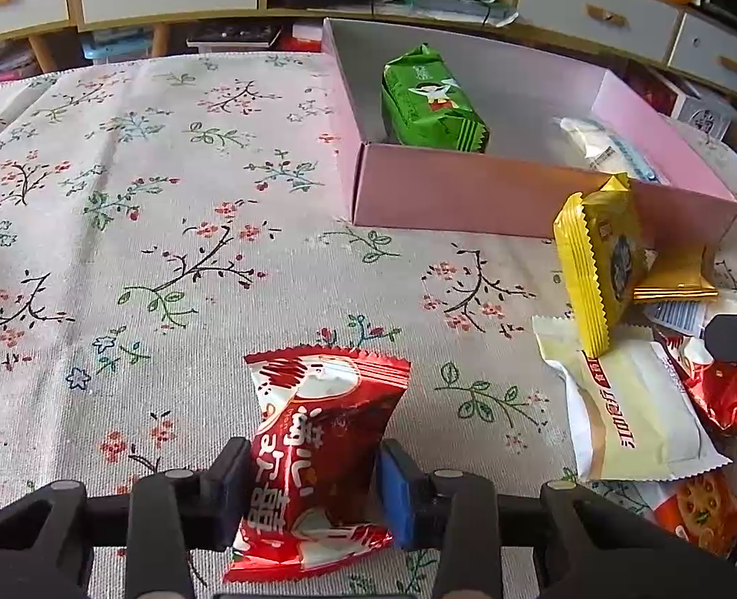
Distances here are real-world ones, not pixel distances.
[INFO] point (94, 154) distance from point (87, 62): 95.0 cm.
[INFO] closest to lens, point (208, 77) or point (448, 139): Point (448, 139).
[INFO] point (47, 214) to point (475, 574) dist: 25.4 cm.
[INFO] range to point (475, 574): 6.7 cm.
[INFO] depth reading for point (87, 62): 96.0 cm.
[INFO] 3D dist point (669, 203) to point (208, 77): 32.1 cm.
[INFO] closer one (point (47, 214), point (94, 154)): Point (47, 214).
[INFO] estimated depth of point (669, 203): 25.9 cm.
